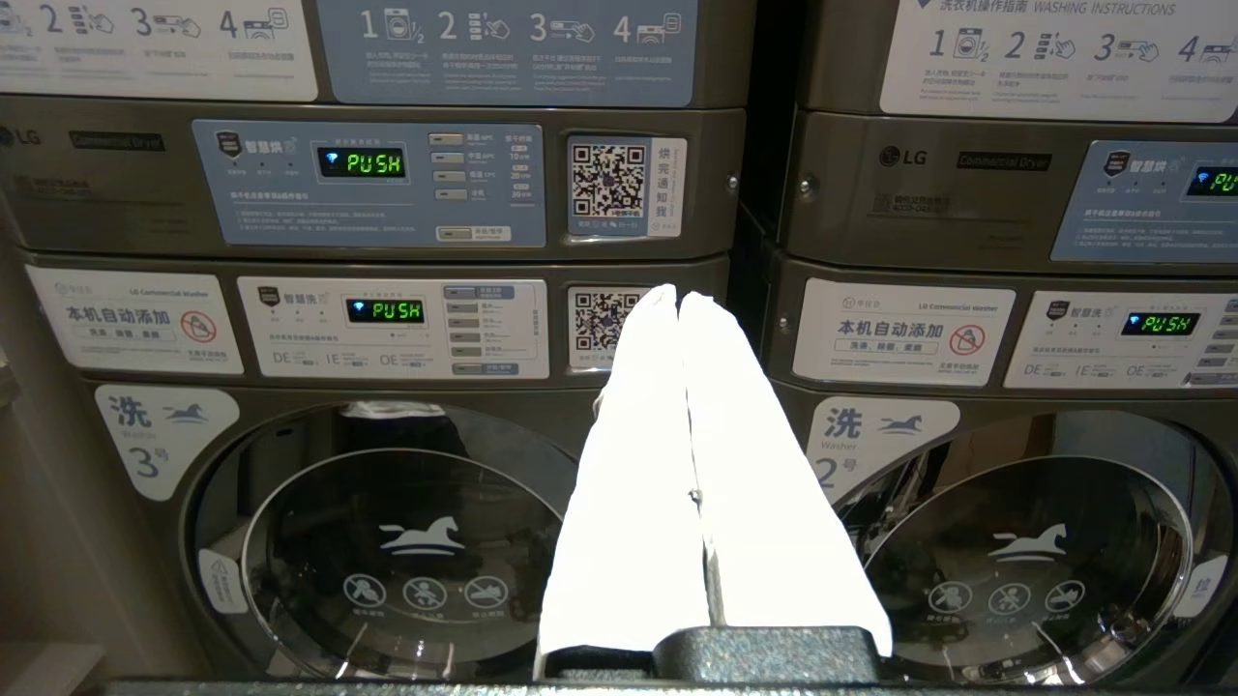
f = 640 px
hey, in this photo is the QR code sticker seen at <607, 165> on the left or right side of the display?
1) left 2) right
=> 2)
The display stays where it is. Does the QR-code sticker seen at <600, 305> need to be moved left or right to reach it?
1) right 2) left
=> 2)
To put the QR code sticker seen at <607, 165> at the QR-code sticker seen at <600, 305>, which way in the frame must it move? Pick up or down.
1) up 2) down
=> 2)
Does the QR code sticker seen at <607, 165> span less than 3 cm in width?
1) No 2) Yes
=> 1)
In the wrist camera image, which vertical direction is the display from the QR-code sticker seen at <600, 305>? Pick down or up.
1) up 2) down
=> 1)
